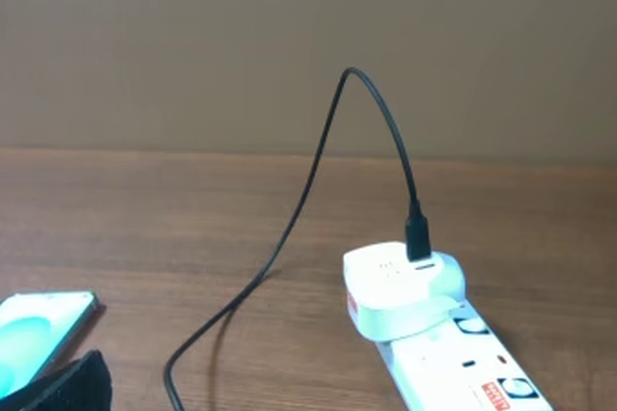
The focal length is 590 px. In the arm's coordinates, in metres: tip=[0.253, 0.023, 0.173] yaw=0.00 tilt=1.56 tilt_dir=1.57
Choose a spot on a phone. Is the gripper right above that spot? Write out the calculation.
Phone: at (9, 348)
Spot straight below the gripper: below the image
Error right in the image ~ -0.249 m
Error up in the image ~ 0.215 m
Image right, in the arm's axes = (cos(yaw), sin(yaw)) = (cos(0.00), sin(0.00)) = (1.000, 0.000)
Image up, in the arm's axes = (-sin(yaw), cos(yaw)) = (0.000, 1.000)
Move = error right * image right + error up * image up = -0.249 * (1.000, 0.000) + 0.215 * (0.000, 1.000) = (-0.249, 0.215) m
Goal = tip + move = (0.253, 0.023) + (-0.249, 0.215) = (0.004, 0.238) m
Distance to move = sqrt((-0.249)**2 + 0.215**2) = 0.329 m
Lined up (within 0.02 m)? 0.329 >= 0.02, so no
